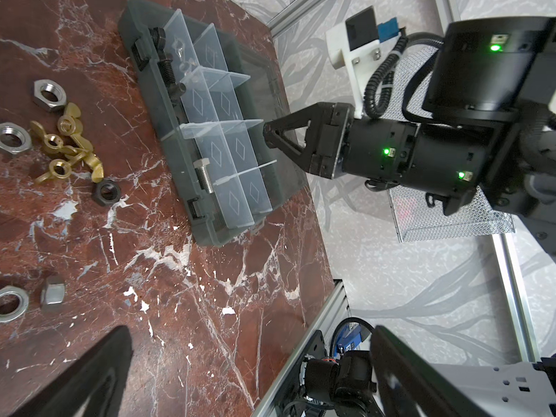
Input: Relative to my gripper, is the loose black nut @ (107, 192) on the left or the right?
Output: I'm going with left.
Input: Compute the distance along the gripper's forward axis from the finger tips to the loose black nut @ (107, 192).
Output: Roughly 7.0 in.
